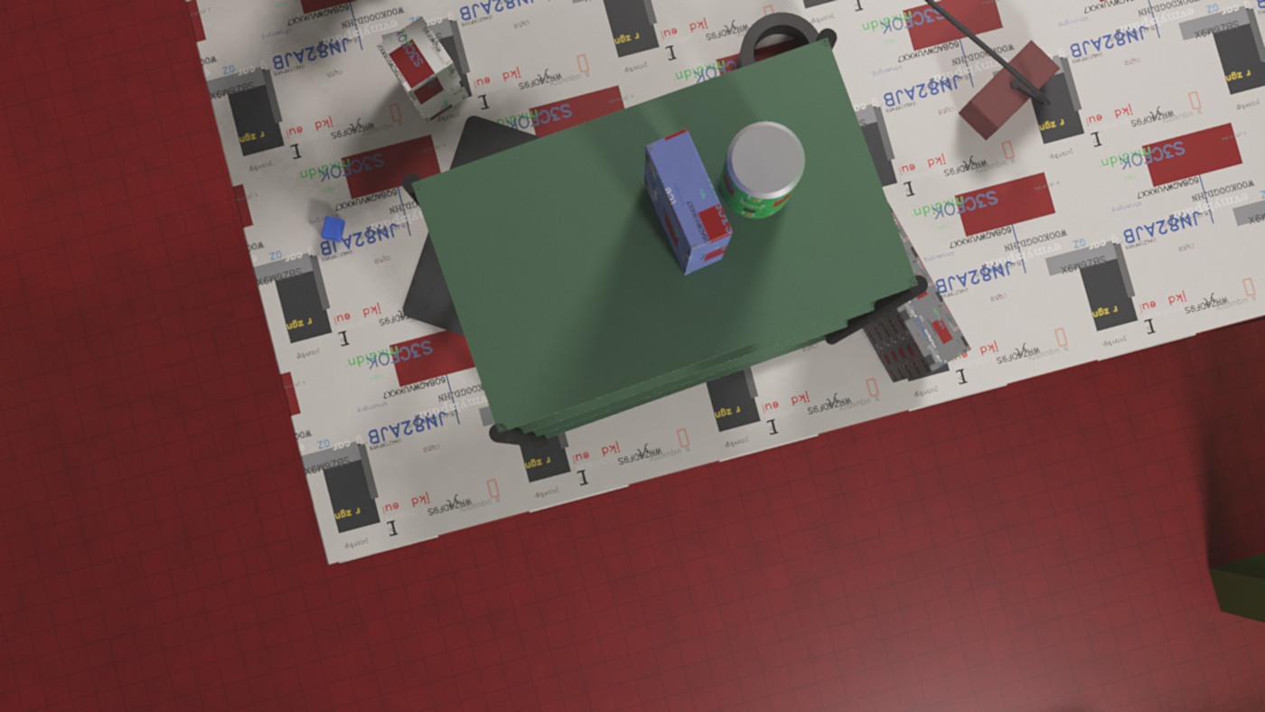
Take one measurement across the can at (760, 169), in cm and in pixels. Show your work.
Physical size ≈ 6.3 cm
Edge pixels: (727, 153), (794, 186)
Size in the image = √((794 - 727)² + (186 - 153)²) = 75 px
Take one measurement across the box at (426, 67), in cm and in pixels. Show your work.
Physical size ≈ 6.7 cm
Edge pixels: (401, 84), (447, 54)
Size in the image = √((447 - 401)² + (84 - 54)²) = 55 px
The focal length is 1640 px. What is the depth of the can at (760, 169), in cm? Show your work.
Depth = focal length × physical size / size in the image = 1640 × 6.3 / 75 = 137.8 cm
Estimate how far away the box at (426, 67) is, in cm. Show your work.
Depth = focal length × physical size / size in the image = 1640 × 6.7 / 55 = 199.8 cm
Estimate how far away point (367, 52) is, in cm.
218.9
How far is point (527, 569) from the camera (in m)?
2.926
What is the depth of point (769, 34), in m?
2.182
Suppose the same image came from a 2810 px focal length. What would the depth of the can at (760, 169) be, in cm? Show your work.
Depth = focal length × physical size / size in the image = 2810 × 6.3 / 75 = 236.0 cm
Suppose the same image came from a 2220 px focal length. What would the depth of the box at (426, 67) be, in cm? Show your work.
Depth = focal length × physical size / size in the image = 2220 × 6.7 / 55 = 270.4 cm
